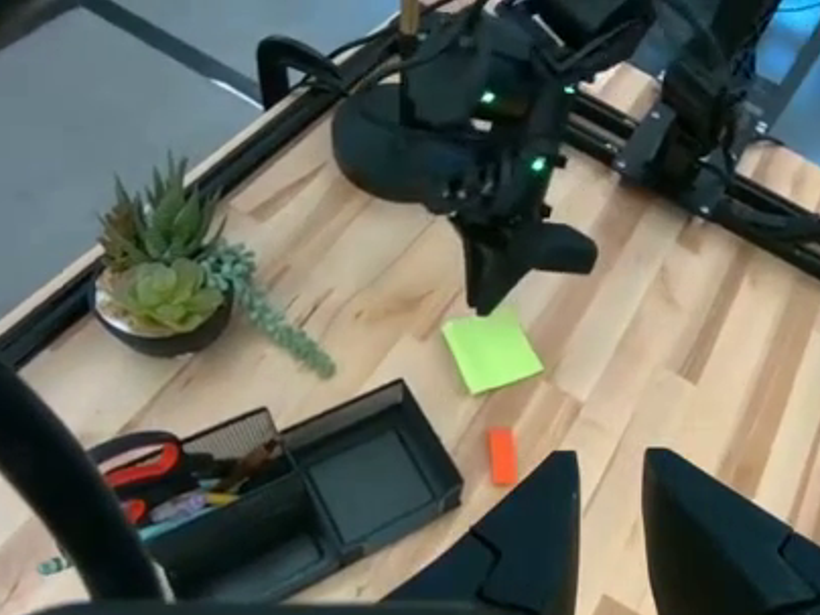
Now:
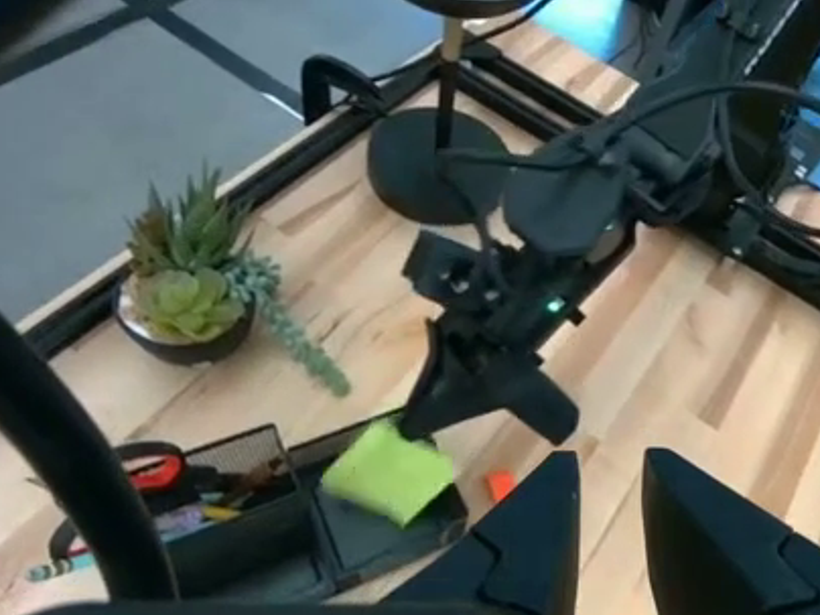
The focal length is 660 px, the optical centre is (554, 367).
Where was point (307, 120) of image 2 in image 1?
[266, 106]
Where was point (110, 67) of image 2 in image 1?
[47, 60]
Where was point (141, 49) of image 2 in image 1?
[77, 39]
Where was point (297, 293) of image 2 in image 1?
[273, 278]
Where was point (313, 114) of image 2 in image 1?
[272, 99]
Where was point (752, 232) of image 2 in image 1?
[718, 191]
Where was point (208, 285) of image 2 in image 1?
[185, 274]
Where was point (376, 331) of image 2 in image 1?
[357, 311]
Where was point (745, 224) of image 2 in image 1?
[711, 183]
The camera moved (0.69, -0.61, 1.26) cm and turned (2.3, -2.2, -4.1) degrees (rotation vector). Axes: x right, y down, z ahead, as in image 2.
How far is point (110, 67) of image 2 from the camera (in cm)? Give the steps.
Match in image 1: (47, 60)
Lens distortion: small
With the camera's turn undone = (47, 60) rotated by (-2.3, 2.2, 4.1) degrees = (116, 67)
Parallax in x = 116 − 110 = 6 px, too small to triangulate
Estimated depth ≈ 181.5 cm
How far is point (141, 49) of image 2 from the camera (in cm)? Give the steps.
Match in image 1: (77, 39)
Lens distortion: small
With the camera's turn undone = (77, 39) rotated by (-2.3, 2.2, 4.1) degrees = (146, 49)
Parallax in x = 146 − 141 = 5 px, too small to triangulate
Estimated depth ≈ 187.7 cm
